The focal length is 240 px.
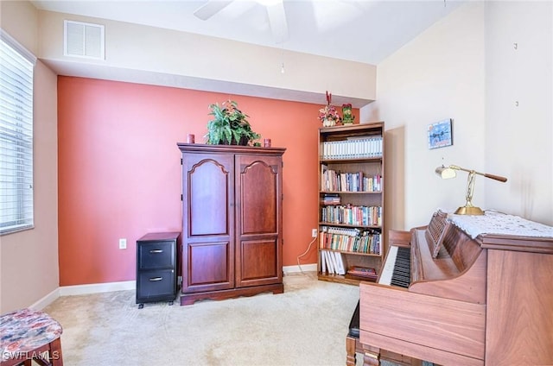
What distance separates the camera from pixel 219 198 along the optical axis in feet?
8.11

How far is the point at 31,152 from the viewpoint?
2.16 metres

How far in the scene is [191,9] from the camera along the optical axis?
2.20m

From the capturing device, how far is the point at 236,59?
2.71 metres

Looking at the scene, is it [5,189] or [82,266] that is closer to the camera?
[5,189]

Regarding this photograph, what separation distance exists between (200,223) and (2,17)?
2.17m

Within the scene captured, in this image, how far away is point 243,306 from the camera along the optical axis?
2367 mm

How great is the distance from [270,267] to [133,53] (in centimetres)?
258

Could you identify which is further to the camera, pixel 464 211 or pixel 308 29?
pixel 308 29

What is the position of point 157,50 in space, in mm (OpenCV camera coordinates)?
(-1204, -1345, 2473)

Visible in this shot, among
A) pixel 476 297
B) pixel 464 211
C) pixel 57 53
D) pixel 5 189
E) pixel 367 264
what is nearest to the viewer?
pixel 476 297

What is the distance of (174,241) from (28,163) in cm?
141

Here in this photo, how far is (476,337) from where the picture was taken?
889 mm

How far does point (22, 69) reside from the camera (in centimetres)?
206

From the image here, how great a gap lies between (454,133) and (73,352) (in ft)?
11.3

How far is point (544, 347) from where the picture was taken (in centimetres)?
84

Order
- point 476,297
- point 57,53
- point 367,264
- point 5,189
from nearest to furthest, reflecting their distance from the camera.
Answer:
point 476,297 < point 5,189 < point 57,53 < point 367,264

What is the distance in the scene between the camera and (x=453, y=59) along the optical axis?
2184 millimetres

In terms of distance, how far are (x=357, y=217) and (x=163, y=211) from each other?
2.31 metres

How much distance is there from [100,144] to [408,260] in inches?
124

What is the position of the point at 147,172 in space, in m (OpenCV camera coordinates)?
(-1.48, -0.12, 2.80)

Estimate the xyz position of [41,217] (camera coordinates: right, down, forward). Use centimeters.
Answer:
(-221, 33, 230)

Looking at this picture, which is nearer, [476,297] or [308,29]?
[476,297]
